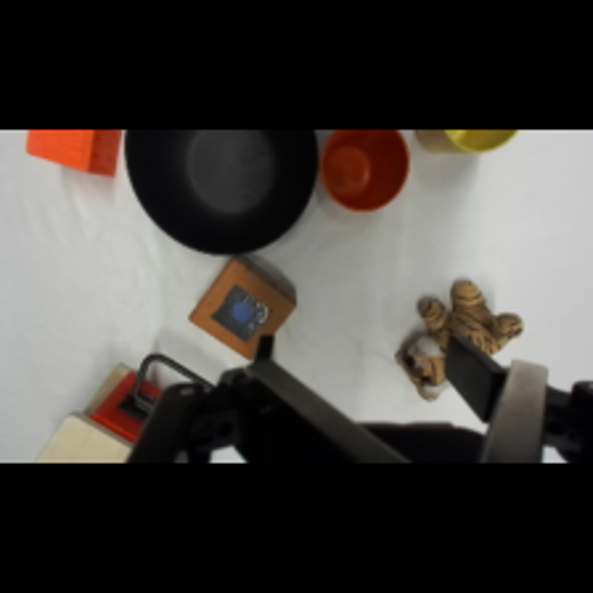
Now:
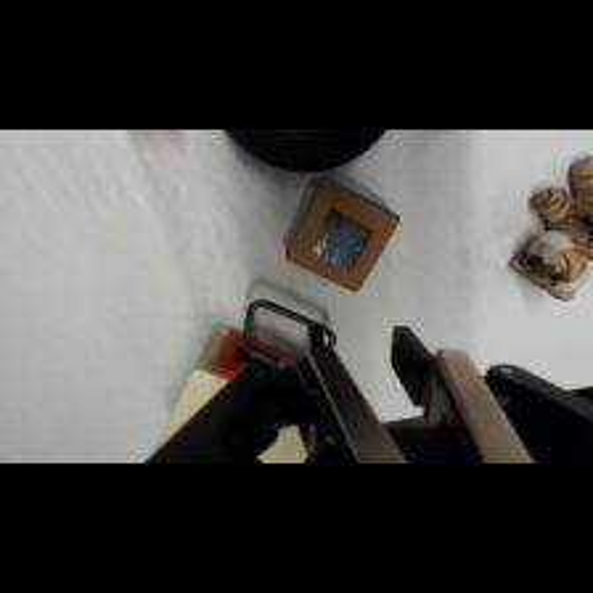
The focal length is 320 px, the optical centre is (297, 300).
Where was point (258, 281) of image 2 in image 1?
[165, 333]
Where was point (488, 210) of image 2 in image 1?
[382, 307]
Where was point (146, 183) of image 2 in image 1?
[71, 225]
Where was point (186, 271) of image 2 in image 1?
[97, 310]
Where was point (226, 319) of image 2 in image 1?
[129, 360]
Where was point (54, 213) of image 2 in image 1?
out of view
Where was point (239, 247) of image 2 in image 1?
[152, 298]
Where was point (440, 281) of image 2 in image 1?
[335, 361]
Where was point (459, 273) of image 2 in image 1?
[352, 357]
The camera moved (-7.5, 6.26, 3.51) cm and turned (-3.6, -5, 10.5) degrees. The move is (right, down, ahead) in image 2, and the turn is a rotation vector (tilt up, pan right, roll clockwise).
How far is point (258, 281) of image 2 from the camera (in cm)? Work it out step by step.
Match in image 1: (165, 333)
Lens distortion: small
Without the rotation = (165, 333) rotated by (3.6, 5, -10.5) degrees = (203, 332)
Shift in x = 203 - 258 = -55 px
Pixels from centre = 203 - 297 = -94 px
Depth = (focal length * move right - pixels from centre * move ahead) / shift = (320 * (-7.5) - (-94) * 3.51) / (-55) = (-2400 - (-329.94)) / (-55) = -2070.06 / (-55) = 37.6 cm
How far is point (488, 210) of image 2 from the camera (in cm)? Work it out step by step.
Match in image 1: (382, 307)
Lens distortion: small
Without the rotation = (382, 307) rotated by (3.6, 5, -10.5) degrees = (411, 268)
Shift in x = 411 - 488 = -77 px
Pixels from centre = 411 - 297 = 114 px
Depth = (focal length * move right - pixels from centre * move ahead) / shift = (320 * (-7.5) - 114 * 3.51) / (-77) = (-2400 - 400.14) / (-77) = -2800.14 / (-77) = 36.4 cm
